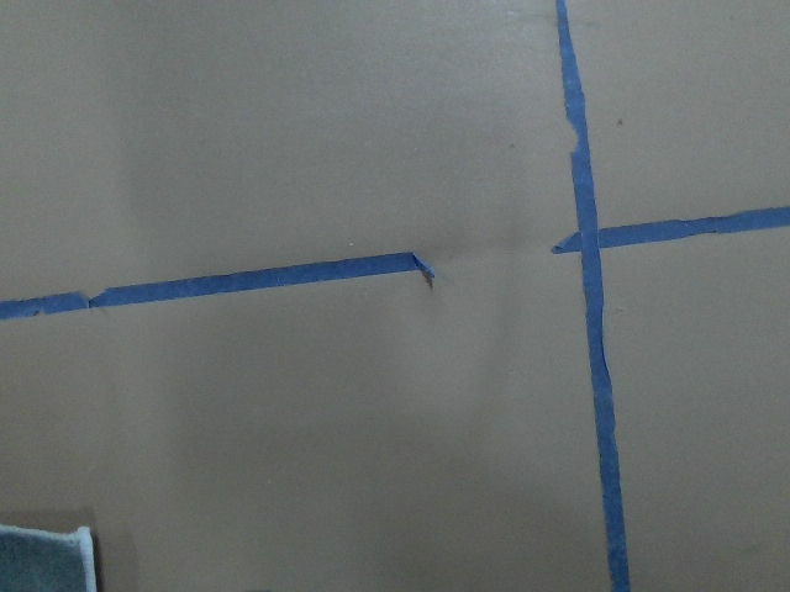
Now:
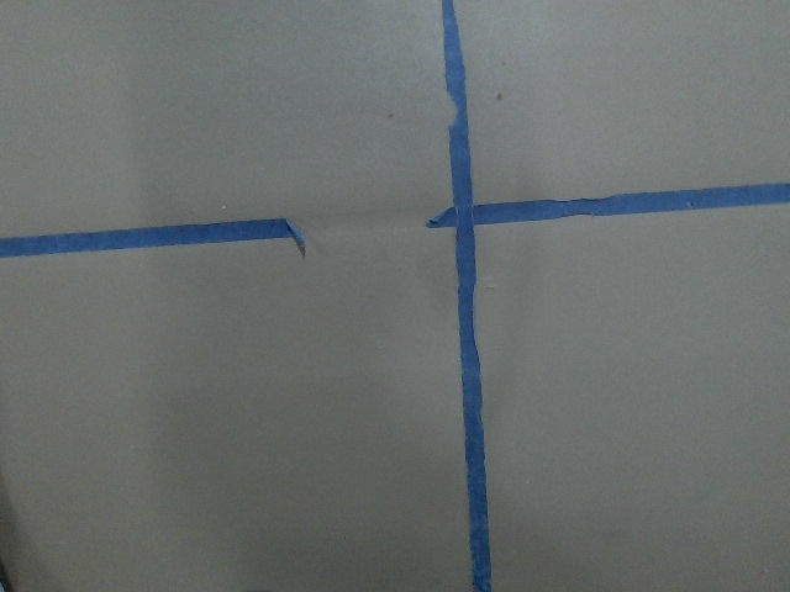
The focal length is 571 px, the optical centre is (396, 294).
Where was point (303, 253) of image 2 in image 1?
[430, 284]
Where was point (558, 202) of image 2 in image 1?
[684, 222]
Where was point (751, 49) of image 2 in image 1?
out of view
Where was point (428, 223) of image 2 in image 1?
[554, 249]
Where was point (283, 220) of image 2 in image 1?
[410, 253]
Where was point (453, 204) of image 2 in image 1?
[578, 229]
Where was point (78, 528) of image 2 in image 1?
[221, 562]
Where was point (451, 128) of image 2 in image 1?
[572, 155]
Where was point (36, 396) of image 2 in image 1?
[176, 435]
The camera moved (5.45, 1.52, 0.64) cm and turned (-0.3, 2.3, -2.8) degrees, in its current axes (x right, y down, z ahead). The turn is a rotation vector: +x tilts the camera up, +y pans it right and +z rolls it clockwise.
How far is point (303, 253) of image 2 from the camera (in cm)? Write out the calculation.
Same point in image 1: (430, 284)
Lens distortion: small
Without the rotation = (430, 284) rotated by (0.3, -2.3, 2.8) degrees = (408, 282)
Parallax in x = 408 − 303 = 105 px
Pixels from centre = 408 − 396 = 12 px
Depth = (focal length × move right − pixels from centre × move ahead) / parallax = (571 × 5.45 − 12 × 0.64) / 105 = (3111.95 − 7.68) / 105 = 3104.27 / 105 = 29.6 cm
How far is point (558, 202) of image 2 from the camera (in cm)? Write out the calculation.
Same point in image 1: (684, 222)
Lens distortion: small
Without the rotation = (684, 222) rotated by (0.3, -2.3, 2.8) degrees = (659, 234)
Parallax in x = 659 − 558 = 101 px
Pixels from centre = 659 − 396 = 263 px
Depth = (focal length × move right − pixels from centre × move ahead) / parallax = (571 × 5.45 − 263 × 0.64) / 101 = (3111.95 − 168.32) / 101 = 2943.63 / 101 = 29.1 cm
